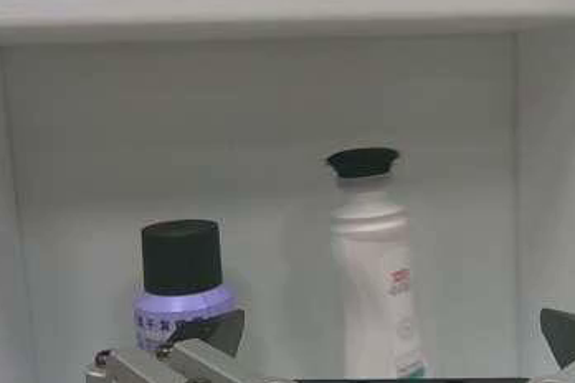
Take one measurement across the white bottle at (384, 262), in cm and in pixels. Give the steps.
Physical size ~ 3.4 cm
Edge pixels: (341, 267), (410, 260)
Size in pixels = sqrt((410 - 341)**2 + (267 - 260)**2) = 69 px
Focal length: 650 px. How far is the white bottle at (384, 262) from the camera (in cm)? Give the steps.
Depth = focal length * physical size / size in pixels = 650 * 3.4 / 69 = 32.0 cm
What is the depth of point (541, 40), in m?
0.339
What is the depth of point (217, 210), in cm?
34.9
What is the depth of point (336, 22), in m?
0.267
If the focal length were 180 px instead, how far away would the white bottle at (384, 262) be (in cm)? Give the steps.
Depth = focal length * physical size / size in pixels = 180 * 3.4 / 69 = 8.9 cm
